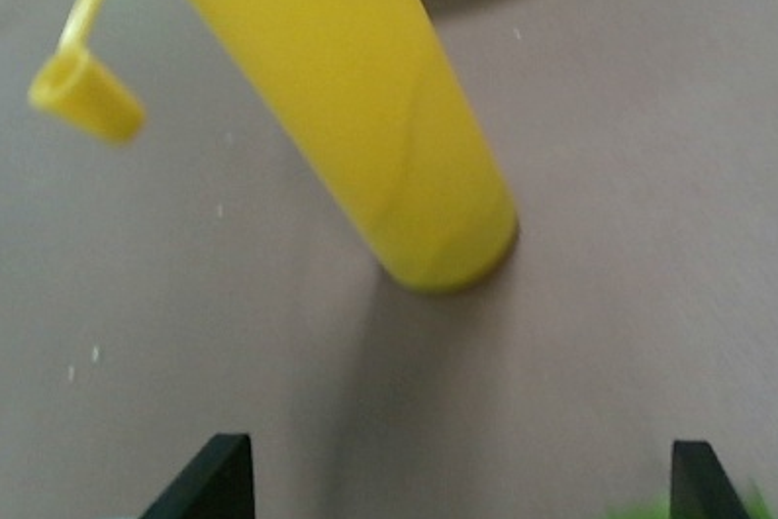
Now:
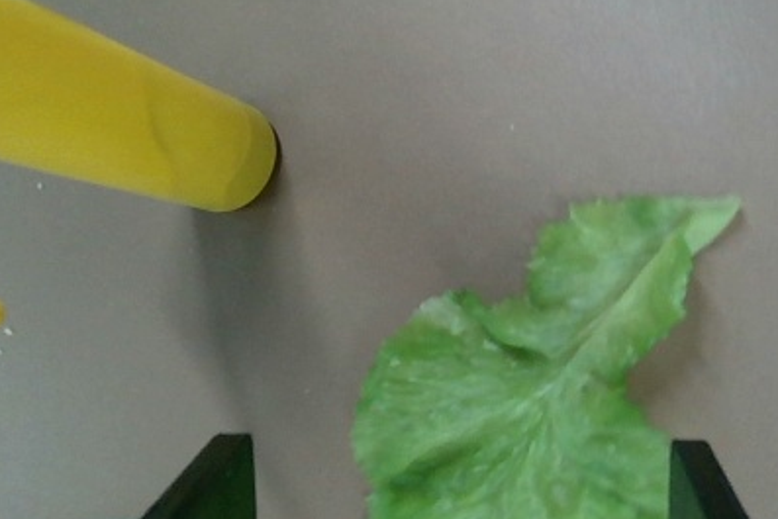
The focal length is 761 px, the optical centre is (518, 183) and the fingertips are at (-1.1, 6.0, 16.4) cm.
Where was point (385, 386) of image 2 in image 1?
out of view
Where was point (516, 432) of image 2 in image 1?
out of view
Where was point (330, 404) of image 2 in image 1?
out of view
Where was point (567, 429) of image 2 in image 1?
out of view
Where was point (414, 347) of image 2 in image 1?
out of view
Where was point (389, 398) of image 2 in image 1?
out of view
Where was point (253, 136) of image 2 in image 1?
[500, 197]
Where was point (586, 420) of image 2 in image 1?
out of view
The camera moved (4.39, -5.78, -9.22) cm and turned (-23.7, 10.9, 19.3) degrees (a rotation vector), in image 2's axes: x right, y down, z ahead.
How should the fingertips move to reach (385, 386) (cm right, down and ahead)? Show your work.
In image 1: out of view, so can't triangulate
Estimated depth ≈ 25.3 cm
Right of the camera = (x − centre x) × depth ÷ focal length = (385 − 518) × 25.3 ÷ 761 = -4.4 cm
Down from the camera = (y − centre y) × depth ÷ focal length = (386 − 183) × 25.3 ÷ 761 = 6.7 cm
Offset = (right, down, depth) − fingertips = (-4.4, 6.7, 25.3) − (-1.1, 6.0, 16.4) = (-3.3, 0.7, 8.9) cm
If I closed now, would that point be between the fingertips? no
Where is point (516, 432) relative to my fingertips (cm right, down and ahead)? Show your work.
In image 1: out of view, so can't triangulate
Estimated depth ≈ 24.9 cm
Right of the camera = (x − centre x) × depth ÷ focal length = (516 − 518) × 24.9 ÷ 761 = -0.1 cm
Down from the camera = (y − centre y) × depth ÷ focal length = (432 − 183) × 24.9 ÷ 761 = 8.1 cm
Offset = (right, down, depth) − fingertips = (-0.1, 8.1, 24.9) − (-1.1, 6.0, 16.4) = (1.0, 2.1, 8.5) cm
If I closed now, would that point be between the fingertips? no
